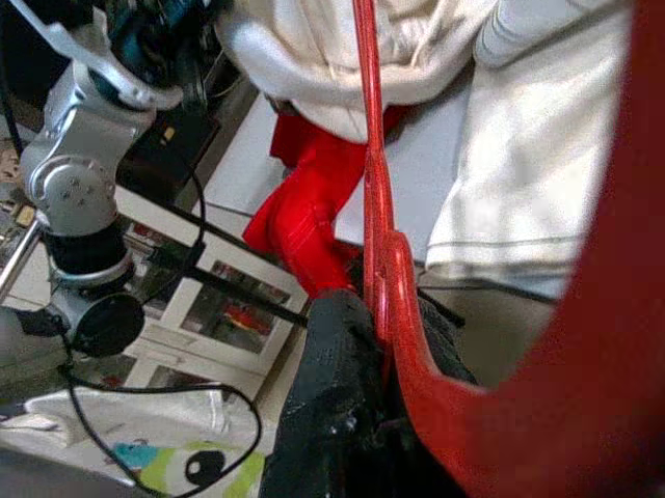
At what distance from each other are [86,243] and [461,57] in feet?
1.07

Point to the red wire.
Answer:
(376, 209)

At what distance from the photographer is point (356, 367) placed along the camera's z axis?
73 millimetres

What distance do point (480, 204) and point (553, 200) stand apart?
4.4 cm

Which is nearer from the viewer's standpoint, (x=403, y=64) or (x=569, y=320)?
(x=569, y=320)

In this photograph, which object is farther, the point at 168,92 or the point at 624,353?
the point at 168,92

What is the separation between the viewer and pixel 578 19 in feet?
0.78

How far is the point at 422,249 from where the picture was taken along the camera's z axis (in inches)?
11.73

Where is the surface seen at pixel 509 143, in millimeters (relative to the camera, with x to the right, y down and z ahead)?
(109, -63, 255)

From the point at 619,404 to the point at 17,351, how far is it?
398 millimetres

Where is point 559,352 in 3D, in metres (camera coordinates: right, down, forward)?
(0.043, 0.019, 0.078)

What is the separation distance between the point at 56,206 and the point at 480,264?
304 mm

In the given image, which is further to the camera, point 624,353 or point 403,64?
point 403,64

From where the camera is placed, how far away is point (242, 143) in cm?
85.9

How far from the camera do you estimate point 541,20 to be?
247 millimetres

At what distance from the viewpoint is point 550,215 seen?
0.724ft

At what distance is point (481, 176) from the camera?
0.871 feet

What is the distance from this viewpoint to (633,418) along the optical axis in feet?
0.23
